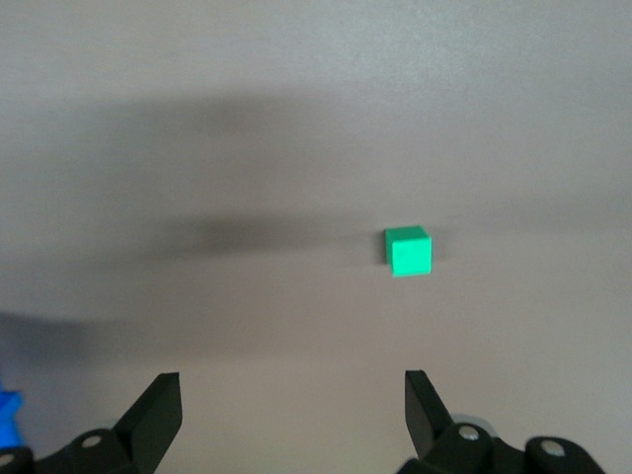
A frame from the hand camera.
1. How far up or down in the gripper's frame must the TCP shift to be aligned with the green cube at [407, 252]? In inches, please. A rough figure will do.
up by 1 in
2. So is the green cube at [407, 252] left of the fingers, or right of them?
right
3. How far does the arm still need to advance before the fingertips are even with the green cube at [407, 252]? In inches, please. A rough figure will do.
7 in
